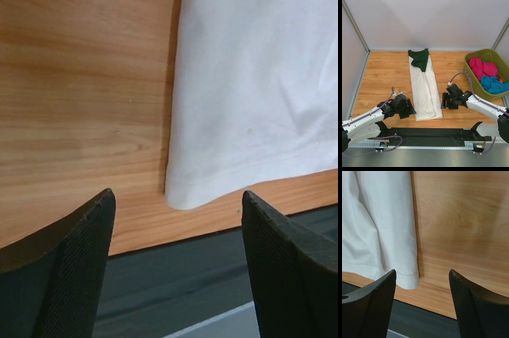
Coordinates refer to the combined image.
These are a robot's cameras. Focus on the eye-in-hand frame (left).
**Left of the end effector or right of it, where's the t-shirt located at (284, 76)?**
right

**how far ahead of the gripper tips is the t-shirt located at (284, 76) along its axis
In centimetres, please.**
about 7.6 centimetres

